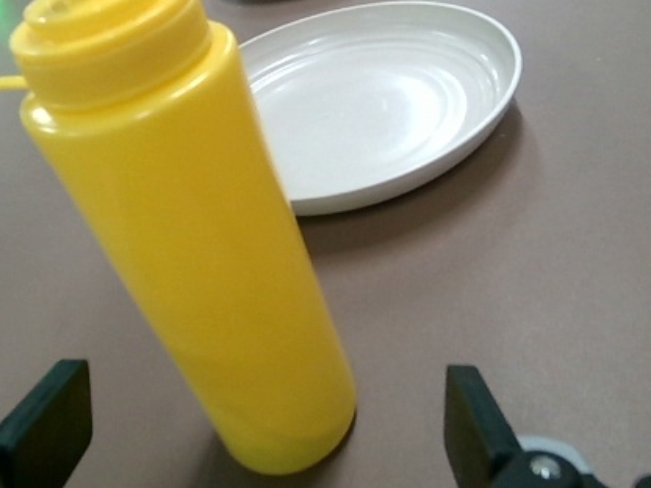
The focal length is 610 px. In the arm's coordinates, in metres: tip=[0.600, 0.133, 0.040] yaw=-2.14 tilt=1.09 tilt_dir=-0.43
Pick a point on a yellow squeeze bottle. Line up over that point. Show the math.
Yellow squeeze bottle: at (138, 108)
Going straight down, the gripper lands at: (273, 377)
Offset right in the picture ≈ 0.001 m
Offset up in the picture ≈ 0.001 m
Picture right, in the arm's axes = (cos(yaw), sin(yaw)) = (cos(-2.14), sin(-2.14)) = (-0.539, -0.842)
Picture up, in the arm's axes = (-sin(yaw), cos(yaw)) = (0.842, -0.539)
Move = offset right × picture right + offset up × picture up = 0.001 × (-0.539, -0.842) + 0.001 × (0.842, -0.539) = (0.000, -0.001) m
New position = tip + move = (0.600, 0.133) + (0.000, -0.001) = (0.600, 0.132) m
Length of the move = √(0.000² + (-0.001)²) = 0.001 m
Lined up before moving (within 0.02 m)? 0.001 < 0.02, so yes
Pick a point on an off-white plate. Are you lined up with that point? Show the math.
Off-white plate: at (377, 96)
Going straight down, the gripper lands at: (273, 377)
Offset right in the picture ≈ 0.041 m
Offset up in the picture ≈ 0.204 m
Picture right, in the arm's axes = (cos(yaw), sin(yaw)) = (cos(-2.14), sin(-2.14)) = (-0.539, -0.842)
Picture up, in the arm's axes = (-sin(yaw), cos(yaw)) = (0.842, -0.539)
Move = offset right × picture right + offset up × picture up = 0.041 × (-0.539, -0.842) + 0.204 × (0.842, -0.539) = (0.150, -0.144) m
New position = tip + move = (0.600, 0.133) + (0.150, -0.144) = (0.750, -0.011) m
Length of the move = √(0.150² + (-0.144)²) = 0.208 m
Lined up (within 0.02 m)? 0.208 ≥ 0.02, so no
